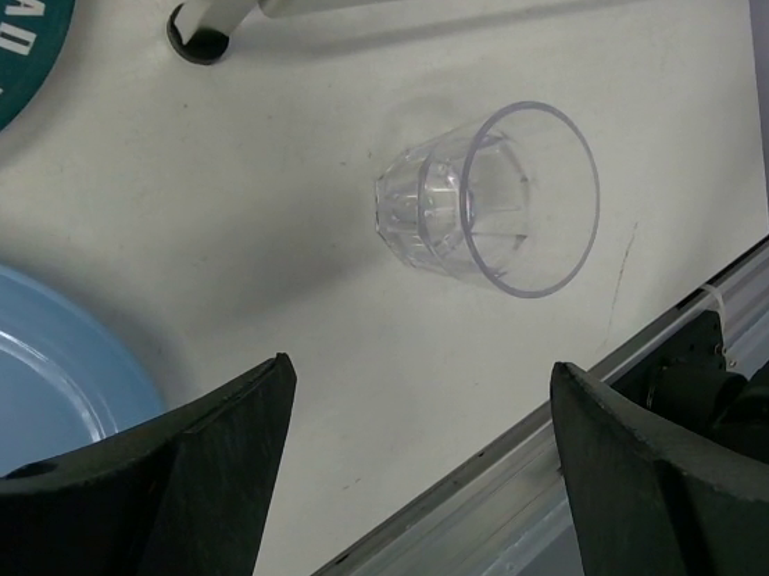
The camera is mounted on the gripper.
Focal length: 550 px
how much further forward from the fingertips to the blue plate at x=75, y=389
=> approx. 0.026 m
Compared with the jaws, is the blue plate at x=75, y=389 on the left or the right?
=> left
